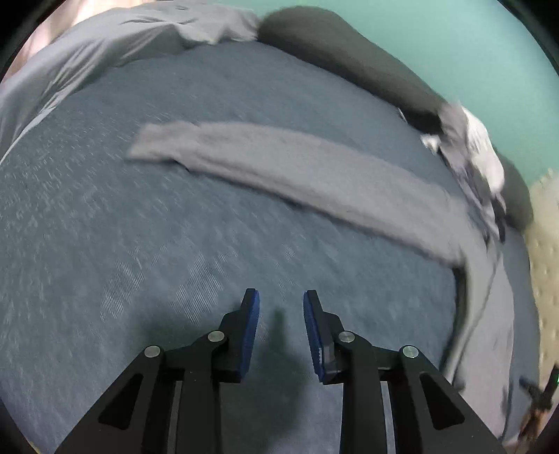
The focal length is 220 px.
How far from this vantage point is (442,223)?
27.6 centimetres

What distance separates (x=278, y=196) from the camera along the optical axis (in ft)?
0.643

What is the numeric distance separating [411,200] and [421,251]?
8.1cm

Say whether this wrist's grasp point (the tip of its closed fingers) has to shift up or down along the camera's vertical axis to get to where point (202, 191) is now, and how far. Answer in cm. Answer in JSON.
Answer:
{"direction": "up", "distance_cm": 7.4}

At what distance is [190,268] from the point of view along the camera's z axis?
137 mm

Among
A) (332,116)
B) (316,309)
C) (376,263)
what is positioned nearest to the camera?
(316,309)

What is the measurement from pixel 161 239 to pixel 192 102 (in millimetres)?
209

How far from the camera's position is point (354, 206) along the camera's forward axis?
0.217 meters

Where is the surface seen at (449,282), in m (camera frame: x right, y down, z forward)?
(0.243, 0.064, 0.233)

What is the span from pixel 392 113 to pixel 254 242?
66.0 centimetres

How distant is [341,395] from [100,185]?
26.2cm

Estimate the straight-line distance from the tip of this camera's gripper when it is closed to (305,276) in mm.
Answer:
41

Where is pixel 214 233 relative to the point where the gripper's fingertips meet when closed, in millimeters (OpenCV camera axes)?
(-49, -38, 25)

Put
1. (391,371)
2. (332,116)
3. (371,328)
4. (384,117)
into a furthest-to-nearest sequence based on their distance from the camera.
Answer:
1. (384,117)
2. (332,116)
3. (371,328)
4. (391,371)

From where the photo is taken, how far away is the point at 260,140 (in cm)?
20.8

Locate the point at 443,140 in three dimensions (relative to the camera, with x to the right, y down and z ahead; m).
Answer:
(0.552, -0.330, 0.518)

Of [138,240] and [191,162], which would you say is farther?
[191,162]

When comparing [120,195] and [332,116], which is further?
[332,116]

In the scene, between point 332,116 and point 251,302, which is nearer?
point 251,302

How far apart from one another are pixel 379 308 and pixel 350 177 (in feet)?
0.485

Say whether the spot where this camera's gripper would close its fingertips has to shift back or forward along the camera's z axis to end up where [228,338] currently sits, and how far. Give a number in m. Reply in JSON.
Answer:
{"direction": "back", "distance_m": 0.053}

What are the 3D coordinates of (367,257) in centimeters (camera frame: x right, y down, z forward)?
(8.4, 1.9, 19.6)

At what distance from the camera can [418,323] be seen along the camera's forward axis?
0.184 m

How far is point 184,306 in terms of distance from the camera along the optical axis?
124 millimetres

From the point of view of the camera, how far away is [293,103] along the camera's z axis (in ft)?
1.044

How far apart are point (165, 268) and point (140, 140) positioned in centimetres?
13.8

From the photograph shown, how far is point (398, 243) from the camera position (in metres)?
0.225
